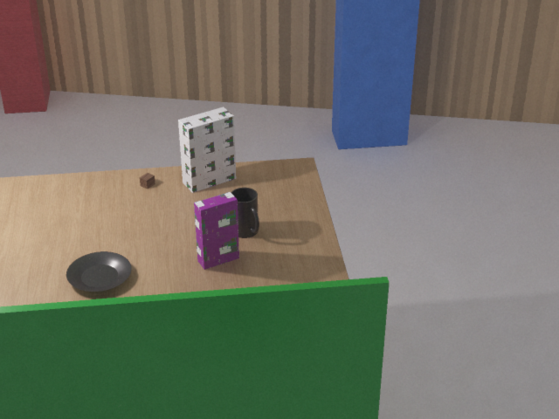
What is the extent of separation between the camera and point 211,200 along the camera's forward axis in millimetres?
2319

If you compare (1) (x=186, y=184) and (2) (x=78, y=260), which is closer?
(2) (x=78, y=260)

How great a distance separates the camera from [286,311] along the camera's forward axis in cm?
193.7

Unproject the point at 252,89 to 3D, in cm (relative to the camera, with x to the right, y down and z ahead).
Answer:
(-14.2, -63.9, 499.0)

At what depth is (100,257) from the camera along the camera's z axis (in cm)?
241.0

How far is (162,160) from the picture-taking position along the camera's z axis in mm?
4565

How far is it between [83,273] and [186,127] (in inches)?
19.58

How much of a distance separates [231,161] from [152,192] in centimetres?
24.5

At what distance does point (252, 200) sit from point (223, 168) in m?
0.286

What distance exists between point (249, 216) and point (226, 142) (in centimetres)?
29.3

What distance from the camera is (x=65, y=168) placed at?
4.507m

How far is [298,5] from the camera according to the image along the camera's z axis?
468.7 cm

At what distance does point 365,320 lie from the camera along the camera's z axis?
6.491 ft

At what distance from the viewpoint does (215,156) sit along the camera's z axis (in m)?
2.659

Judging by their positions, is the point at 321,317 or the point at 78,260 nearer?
the point at 321,317

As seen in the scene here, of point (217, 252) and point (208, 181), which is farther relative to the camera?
point (208, 181)

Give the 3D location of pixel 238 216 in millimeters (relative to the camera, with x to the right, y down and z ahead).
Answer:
(-107, 17, 2461)
